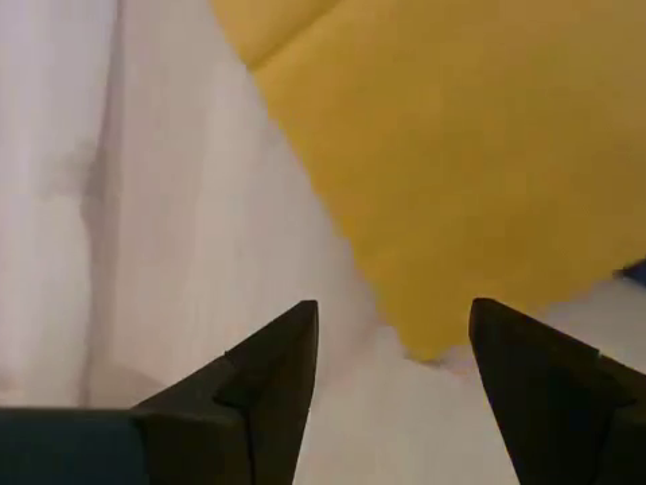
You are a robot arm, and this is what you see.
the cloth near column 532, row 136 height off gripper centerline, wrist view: up: 4.3 cm
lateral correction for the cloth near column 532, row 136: right
